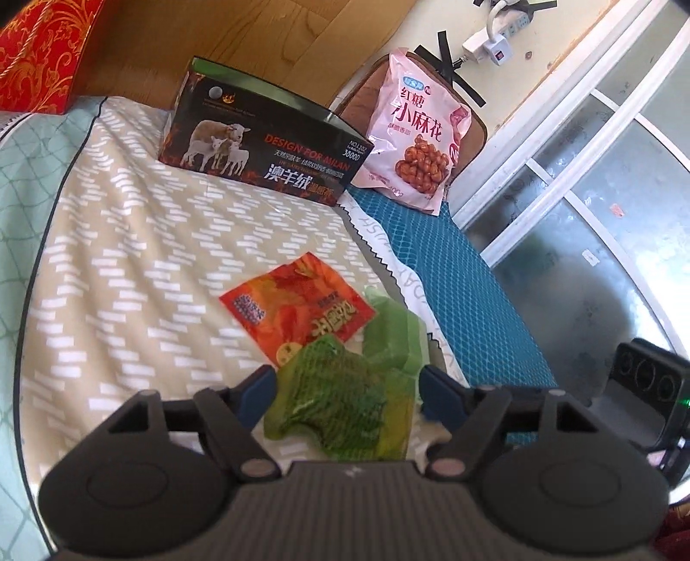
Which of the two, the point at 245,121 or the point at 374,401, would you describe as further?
the point at 245,121

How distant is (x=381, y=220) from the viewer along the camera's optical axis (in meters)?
0.396

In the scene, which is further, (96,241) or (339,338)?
(339,338)

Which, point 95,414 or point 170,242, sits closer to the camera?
point 95,414

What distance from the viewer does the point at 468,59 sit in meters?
0.457

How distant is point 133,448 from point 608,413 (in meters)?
0.274

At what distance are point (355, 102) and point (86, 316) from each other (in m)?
0.486

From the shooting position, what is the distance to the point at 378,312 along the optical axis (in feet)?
0.797

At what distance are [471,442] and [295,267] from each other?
187 mm

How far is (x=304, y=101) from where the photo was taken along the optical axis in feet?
1.142

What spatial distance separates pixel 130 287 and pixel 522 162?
80.5cm

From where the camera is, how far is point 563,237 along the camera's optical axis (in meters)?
0.574

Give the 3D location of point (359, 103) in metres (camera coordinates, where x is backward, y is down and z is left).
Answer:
(-0.451, -0.311, -0.011)

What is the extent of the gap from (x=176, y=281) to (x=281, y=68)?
1.217ft

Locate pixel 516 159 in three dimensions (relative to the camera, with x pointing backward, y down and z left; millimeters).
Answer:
(-662, -336, -399)

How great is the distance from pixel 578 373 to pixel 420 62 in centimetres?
66.5

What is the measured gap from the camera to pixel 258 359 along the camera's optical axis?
16.7 cm

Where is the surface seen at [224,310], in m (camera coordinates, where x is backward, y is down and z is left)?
(-0.173, 0.007, 0.073)

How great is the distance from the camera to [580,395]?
0.529 m

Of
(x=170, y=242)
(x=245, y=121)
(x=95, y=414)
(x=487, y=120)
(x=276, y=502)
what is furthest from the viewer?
(x=487, y=120)

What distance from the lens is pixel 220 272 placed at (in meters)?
0.191

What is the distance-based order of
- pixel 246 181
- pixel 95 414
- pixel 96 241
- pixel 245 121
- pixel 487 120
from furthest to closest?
1. pixel 487 120
2. pixel 246 181
3. pixel 245 121
4. pixel 96 241
5. pixel 95 414

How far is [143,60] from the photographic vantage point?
0.817ft
